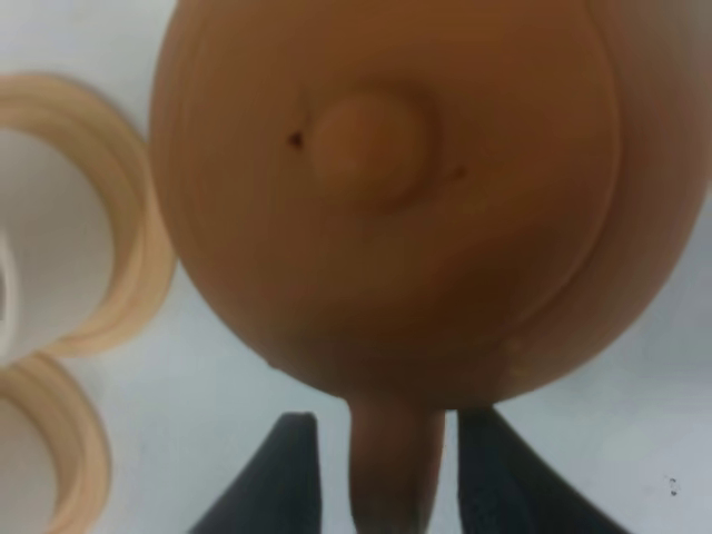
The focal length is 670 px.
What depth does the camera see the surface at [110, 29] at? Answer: That's 15.5 cm.
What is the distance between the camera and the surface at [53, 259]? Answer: That's 13.9 cm.
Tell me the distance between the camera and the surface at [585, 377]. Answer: That's 15.0 cm.
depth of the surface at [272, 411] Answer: Estimated at 17.2 cm.
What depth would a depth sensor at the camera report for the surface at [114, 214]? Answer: It's about 15.7 cm away.
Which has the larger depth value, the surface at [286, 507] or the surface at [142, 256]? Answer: the surface at [142, 256]
